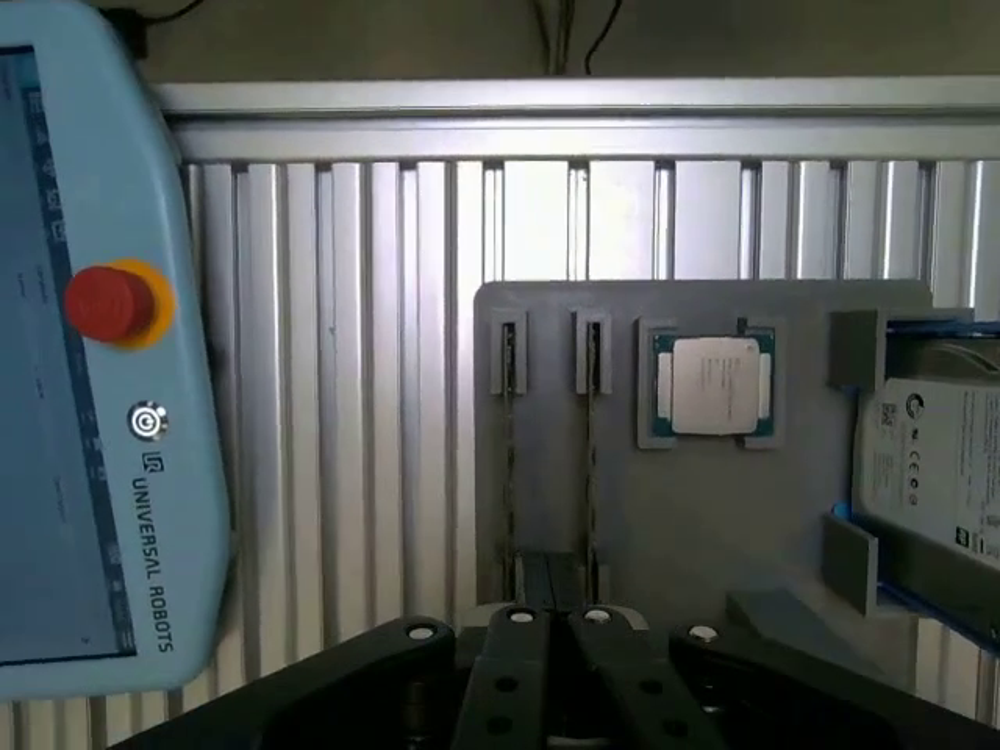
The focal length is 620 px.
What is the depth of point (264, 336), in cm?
29.7
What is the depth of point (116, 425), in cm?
26.0
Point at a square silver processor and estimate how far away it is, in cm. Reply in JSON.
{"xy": [713, 391], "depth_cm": 26.8}
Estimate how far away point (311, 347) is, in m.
0.297
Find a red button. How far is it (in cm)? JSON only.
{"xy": [110, 303], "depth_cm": 23.5}
